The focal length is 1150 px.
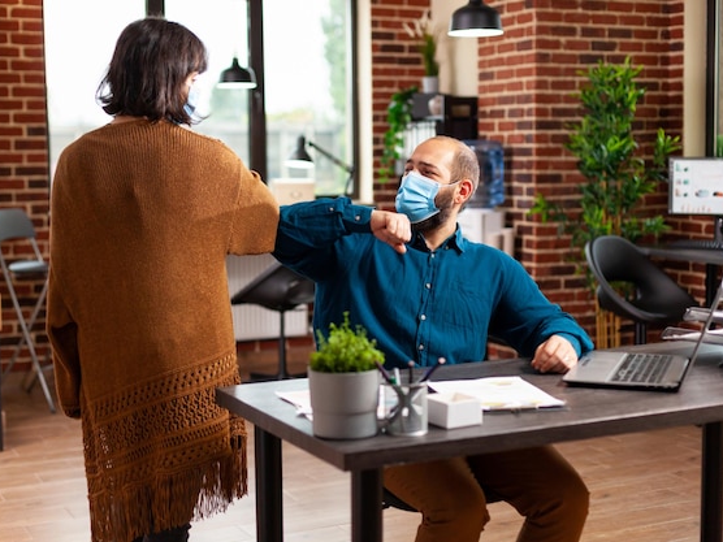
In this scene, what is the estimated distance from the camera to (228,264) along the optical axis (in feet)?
22.5

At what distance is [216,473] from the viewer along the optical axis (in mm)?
2490

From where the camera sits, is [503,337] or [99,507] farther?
[503,337]

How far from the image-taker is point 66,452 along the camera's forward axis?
4.99m

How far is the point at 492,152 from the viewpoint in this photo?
6.45m

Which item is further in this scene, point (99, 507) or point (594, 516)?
point (594, 516)

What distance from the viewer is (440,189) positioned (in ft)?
9.39

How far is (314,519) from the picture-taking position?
3998 mm

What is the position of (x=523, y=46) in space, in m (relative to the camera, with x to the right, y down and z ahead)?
(0.87, -1.21, 6.22)

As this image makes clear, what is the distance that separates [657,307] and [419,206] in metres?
3.01

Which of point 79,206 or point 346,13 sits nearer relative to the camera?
point 79,206

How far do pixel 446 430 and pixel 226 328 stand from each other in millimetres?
670

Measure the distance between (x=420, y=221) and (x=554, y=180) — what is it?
3565 mm

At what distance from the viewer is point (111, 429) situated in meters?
2.40

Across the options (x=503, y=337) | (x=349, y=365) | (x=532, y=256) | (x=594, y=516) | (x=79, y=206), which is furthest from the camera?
(x=532, y=256)

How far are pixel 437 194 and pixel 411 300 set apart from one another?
0.91 ft

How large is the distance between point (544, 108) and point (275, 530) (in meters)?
4.22

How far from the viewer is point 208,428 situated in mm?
2453

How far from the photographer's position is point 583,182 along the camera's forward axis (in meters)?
6.33

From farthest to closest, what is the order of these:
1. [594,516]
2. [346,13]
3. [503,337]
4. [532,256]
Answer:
[346,13] > [532,256] > [594,516] > [503,337]

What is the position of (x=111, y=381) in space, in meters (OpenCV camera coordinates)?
(-0.52, 0.23, 2.38)

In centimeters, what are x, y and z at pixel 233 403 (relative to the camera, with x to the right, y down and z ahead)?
(-26, 27, 230)

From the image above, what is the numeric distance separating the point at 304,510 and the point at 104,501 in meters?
1.75
